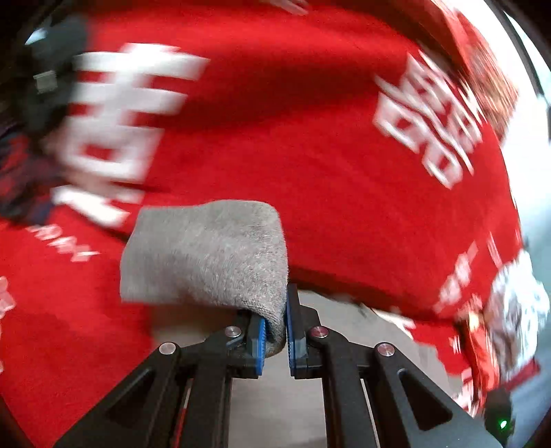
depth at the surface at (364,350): 6.7 centimeters
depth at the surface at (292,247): 25.1 centimeters
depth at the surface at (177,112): 18.0 centimeters
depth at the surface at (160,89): 15.9 centimeters
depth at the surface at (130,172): 20.0 centimeters
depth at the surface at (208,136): 20.7 centimeters
